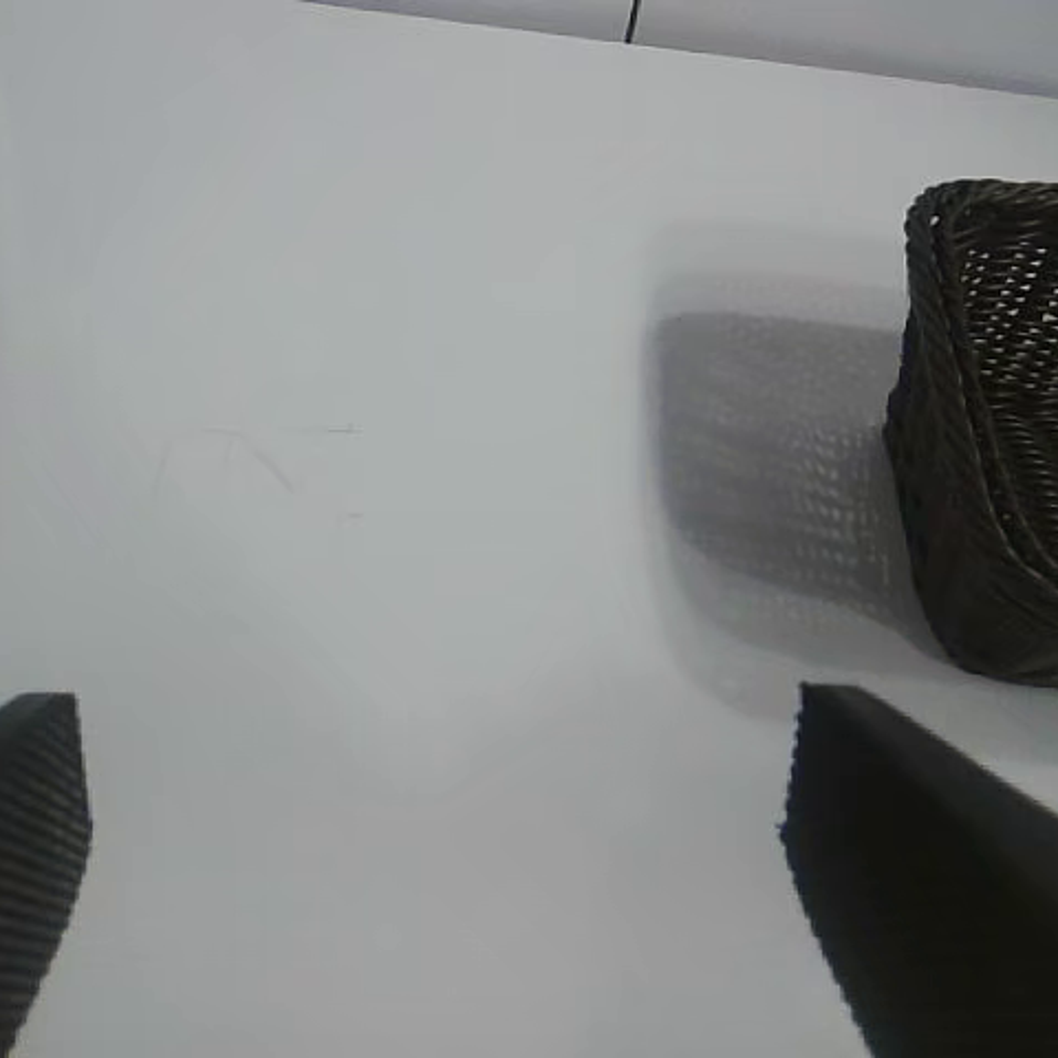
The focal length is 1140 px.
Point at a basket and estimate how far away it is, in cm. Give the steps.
Location: (1030, 441)
Edges: (1011, 181), (1011, 682)
Size in the image = 682 - 181 = 501 px
True size ≈ 19.5 cm
Depth = focal length · true size / size in the image = 1140 · 19.5 / 501 = 44.4 cm
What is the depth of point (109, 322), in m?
0.48
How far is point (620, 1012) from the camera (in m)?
0.33
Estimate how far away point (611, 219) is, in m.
0.55
